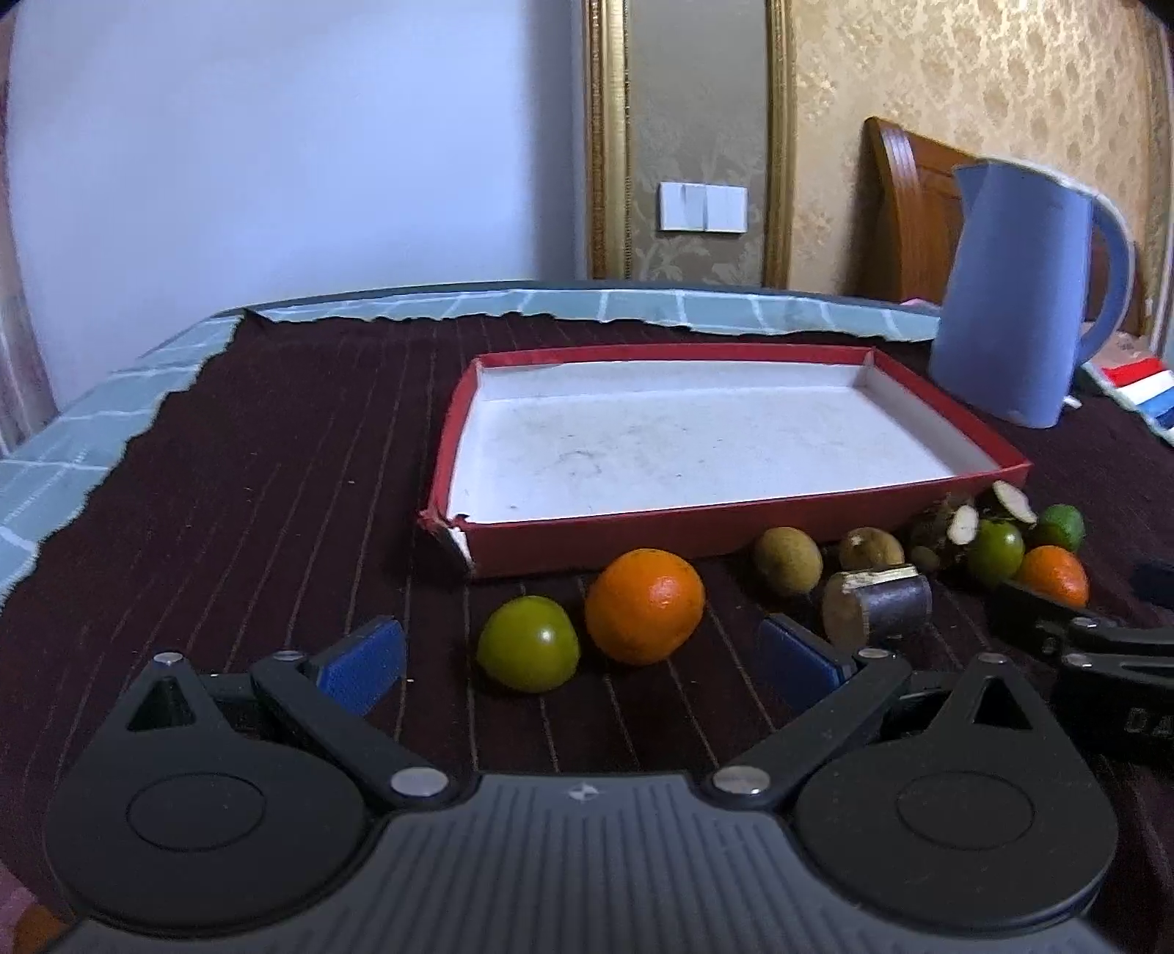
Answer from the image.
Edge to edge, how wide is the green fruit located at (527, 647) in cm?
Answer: Maybe 3.3 centimeters.
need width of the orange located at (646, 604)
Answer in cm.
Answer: Somewhere near 4.2 centimeters.
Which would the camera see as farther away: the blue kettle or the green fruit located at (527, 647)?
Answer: The blue kettle, I'd say.
